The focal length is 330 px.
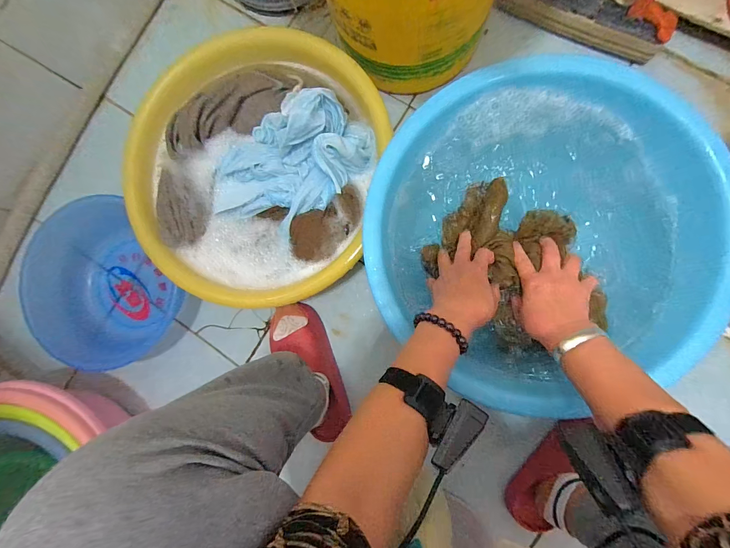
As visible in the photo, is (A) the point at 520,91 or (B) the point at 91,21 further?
(B) the point at 91,21

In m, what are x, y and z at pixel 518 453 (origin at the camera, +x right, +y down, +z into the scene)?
(0.271, 0.317, 0.590)

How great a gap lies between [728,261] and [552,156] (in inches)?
9.37

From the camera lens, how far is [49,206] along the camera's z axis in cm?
70.5

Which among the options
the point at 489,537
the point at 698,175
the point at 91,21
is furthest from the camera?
the point at 91,21

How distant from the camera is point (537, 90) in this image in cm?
44.7

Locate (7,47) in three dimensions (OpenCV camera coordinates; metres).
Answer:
(-0.627, -0.397, 0.586)

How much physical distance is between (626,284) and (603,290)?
3.1cm

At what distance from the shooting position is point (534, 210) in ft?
1.559

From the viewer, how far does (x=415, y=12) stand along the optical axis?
43.8 centimetres

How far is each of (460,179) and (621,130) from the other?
22.2cm

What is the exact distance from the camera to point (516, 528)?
1.821 feet

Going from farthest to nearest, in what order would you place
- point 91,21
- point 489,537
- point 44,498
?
point 91,21, point 489,537, point 44,498

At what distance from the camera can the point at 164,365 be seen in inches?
25.50

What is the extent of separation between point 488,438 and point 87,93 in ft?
3.516

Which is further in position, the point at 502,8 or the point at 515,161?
the point at 502,8

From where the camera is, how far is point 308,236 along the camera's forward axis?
0.508 metres

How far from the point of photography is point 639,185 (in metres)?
0.455

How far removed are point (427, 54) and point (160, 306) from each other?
2.188ft

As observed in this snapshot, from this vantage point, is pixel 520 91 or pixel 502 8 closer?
pixel 520 91

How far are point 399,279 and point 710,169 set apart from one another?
40.2 centimetres

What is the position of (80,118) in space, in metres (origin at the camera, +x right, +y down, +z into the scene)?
(-0.638, -0.348, 0.749)

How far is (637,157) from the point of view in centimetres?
45.7
